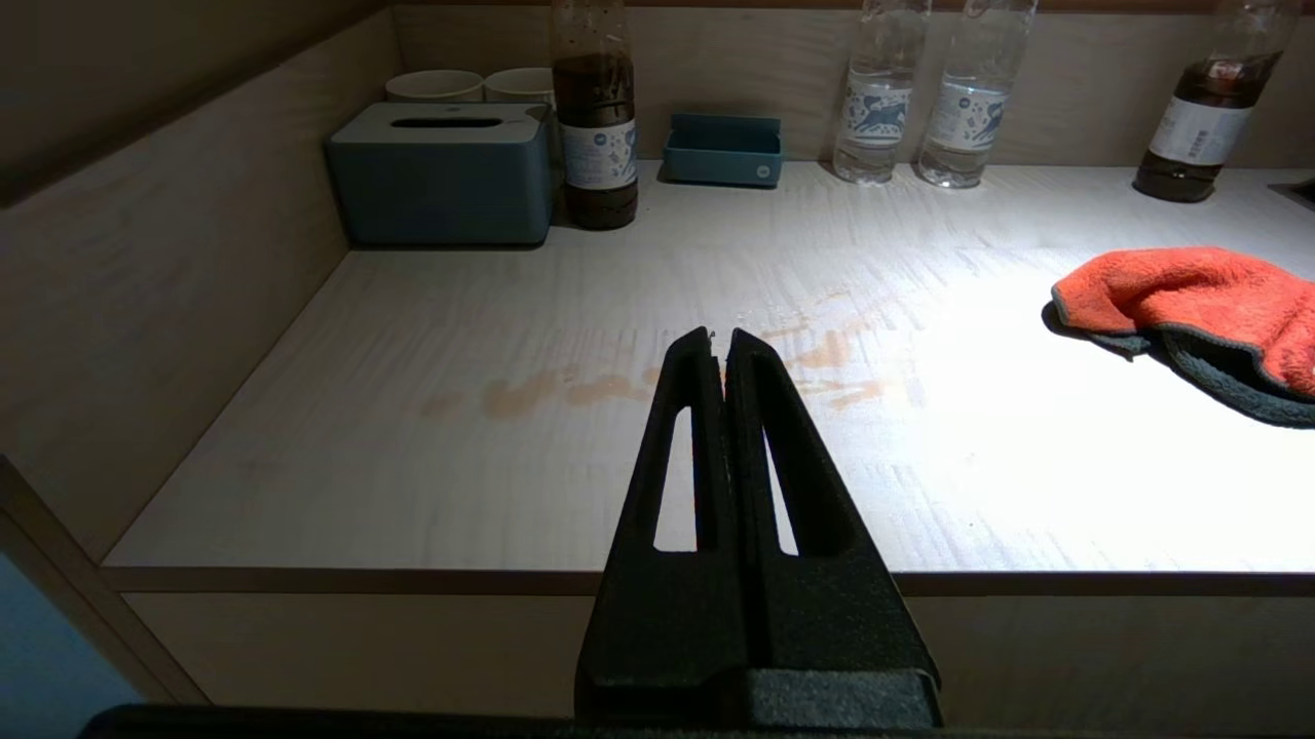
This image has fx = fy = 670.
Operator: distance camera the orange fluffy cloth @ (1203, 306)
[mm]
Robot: The orange fluffy cloth @ (1203, 306) sits about 428 millimetres away.
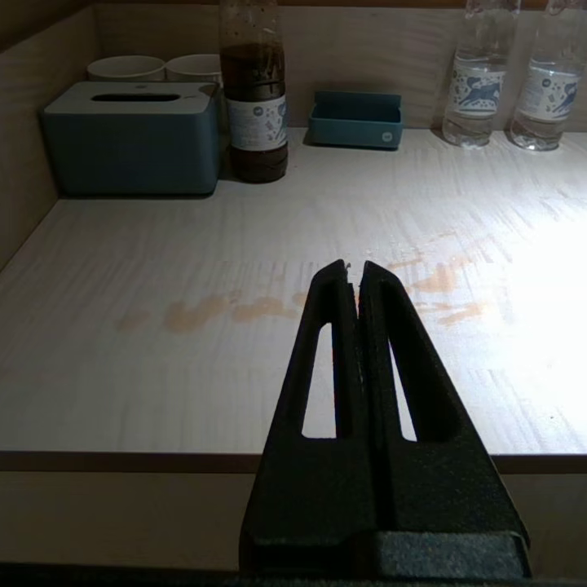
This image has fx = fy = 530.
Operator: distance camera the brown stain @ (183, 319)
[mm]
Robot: The brown stain @ (183, 319) sits about 408 millimetres away.
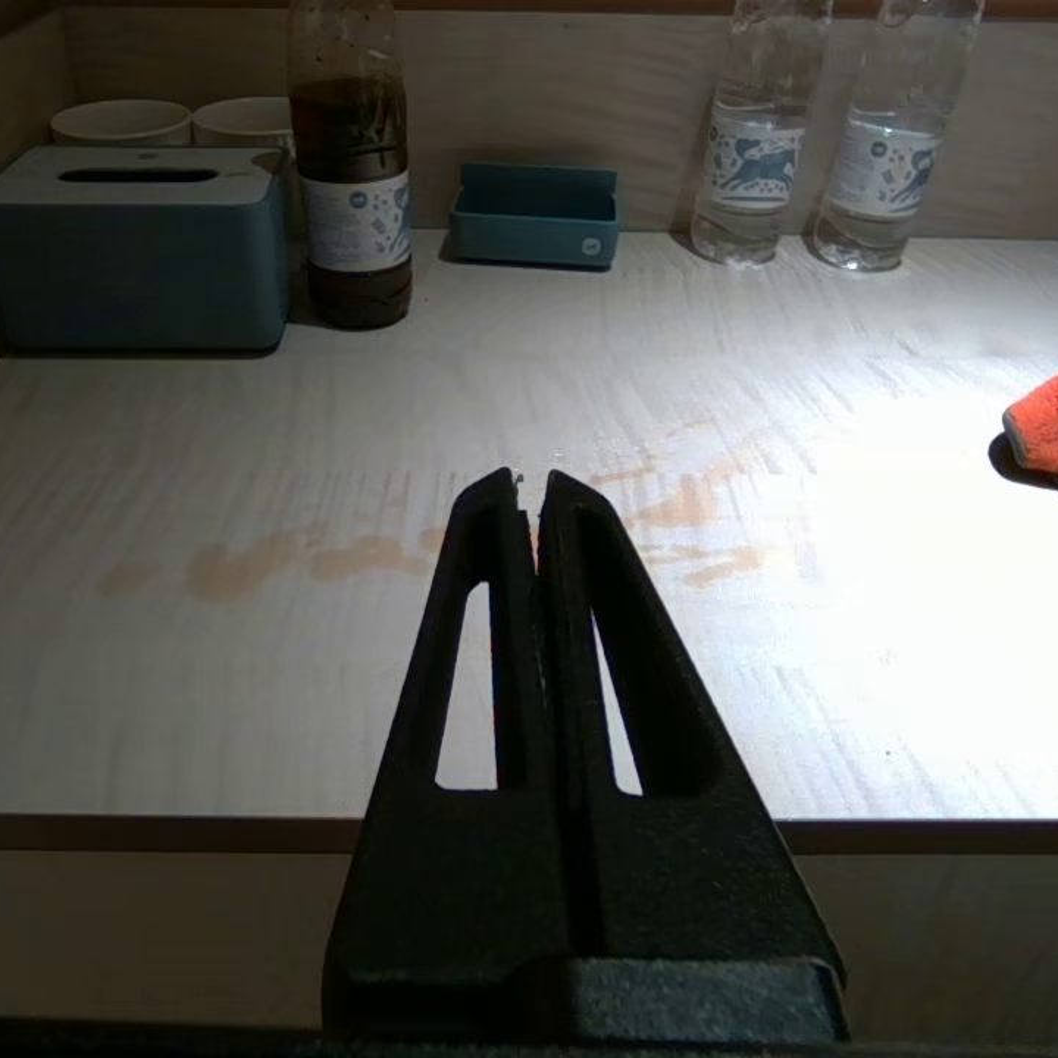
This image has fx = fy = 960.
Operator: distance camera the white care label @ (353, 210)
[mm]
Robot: The white care label @ (353, 210) sits about 535 millimetres away.
